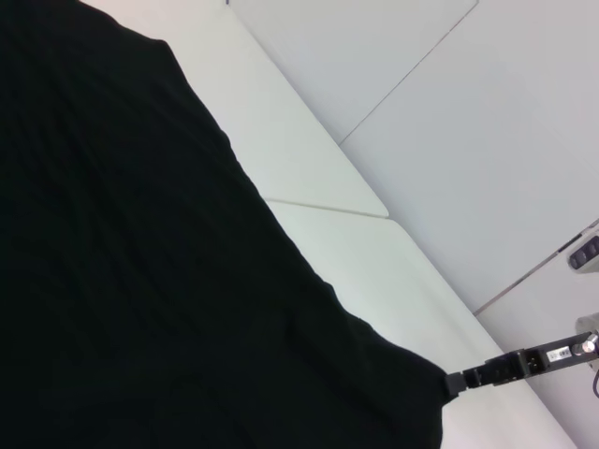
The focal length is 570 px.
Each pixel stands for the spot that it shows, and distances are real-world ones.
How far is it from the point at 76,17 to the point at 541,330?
0.71m

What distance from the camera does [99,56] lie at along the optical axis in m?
0.58

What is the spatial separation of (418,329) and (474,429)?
12.7 centimetres

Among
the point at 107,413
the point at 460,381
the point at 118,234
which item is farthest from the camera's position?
the point at 460,381

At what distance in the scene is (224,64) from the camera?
858mm

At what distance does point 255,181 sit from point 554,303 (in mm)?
465

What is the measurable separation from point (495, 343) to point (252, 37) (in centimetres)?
69.5

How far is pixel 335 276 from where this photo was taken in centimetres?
61.8

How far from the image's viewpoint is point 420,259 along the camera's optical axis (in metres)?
0.87

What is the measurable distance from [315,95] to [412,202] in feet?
0.89

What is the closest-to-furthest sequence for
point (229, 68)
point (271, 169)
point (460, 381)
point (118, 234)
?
point (118, 234)
point (460, 381)
point (271, 169)
point (229, 68)

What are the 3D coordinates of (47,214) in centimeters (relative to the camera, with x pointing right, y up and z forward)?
(-15.9, 0.8, 37.1)

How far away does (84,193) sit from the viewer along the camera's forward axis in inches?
16.25

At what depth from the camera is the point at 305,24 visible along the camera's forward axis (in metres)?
1.04

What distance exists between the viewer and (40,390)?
0.927 feet

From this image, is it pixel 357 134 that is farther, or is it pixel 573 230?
pixel 357 134

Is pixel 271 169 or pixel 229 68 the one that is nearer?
pixel 271 169

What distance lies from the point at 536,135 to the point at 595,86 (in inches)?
3.71

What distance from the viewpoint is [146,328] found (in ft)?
1.18

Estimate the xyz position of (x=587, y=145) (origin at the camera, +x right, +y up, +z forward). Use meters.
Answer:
(0.396, 0.111, 0.777)

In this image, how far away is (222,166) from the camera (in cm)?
59.1

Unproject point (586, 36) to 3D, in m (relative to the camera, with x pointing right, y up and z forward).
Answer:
(0.395, 0.258, 0.776)
